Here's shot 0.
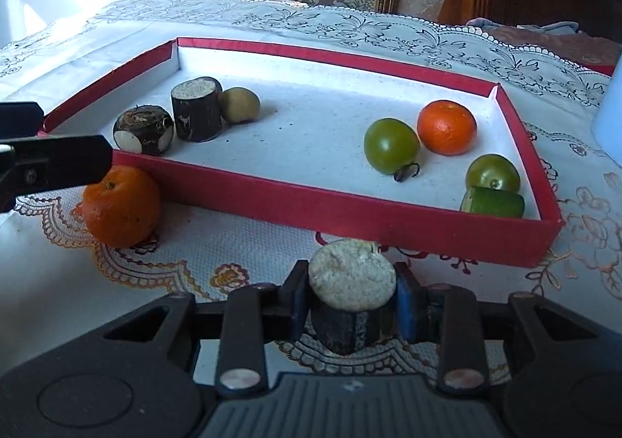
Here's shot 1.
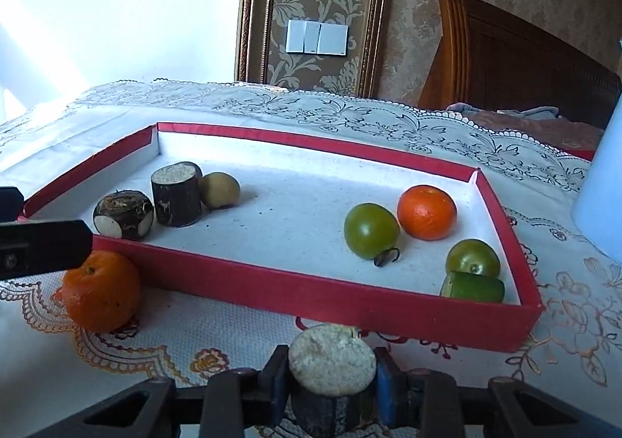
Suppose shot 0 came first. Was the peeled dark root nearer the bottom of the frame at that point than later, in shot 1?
no
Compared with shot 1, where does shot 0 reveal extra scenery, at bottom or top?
bottom
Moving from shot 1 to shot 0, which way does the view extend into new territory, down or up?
down
